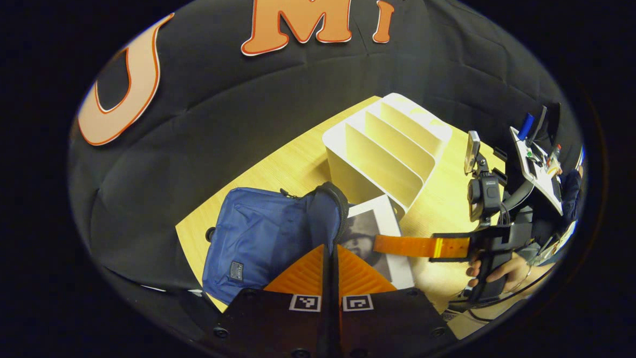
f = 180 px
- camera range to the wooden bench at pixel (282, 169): 21.7 in
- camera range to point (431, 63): 22.3 in
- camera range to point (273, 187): 20.2 in
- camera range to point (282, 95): 17.2 in
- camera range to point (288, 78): 15.6 in
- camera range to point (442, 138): 14.9 in
